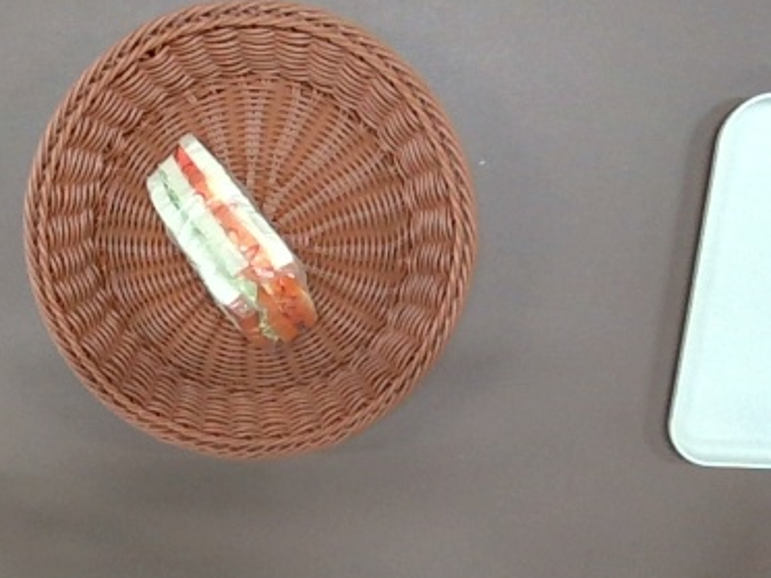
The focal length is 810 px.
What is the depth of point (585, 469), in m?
0.613
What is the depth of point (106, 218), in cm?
56.1
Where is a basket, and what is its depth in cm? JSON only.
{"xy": [104, 347], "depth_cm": 55.9}
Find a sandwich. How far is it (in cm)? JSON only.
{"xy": [226, 241], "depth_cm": 47.0}
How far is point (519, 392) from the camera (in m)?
0.599
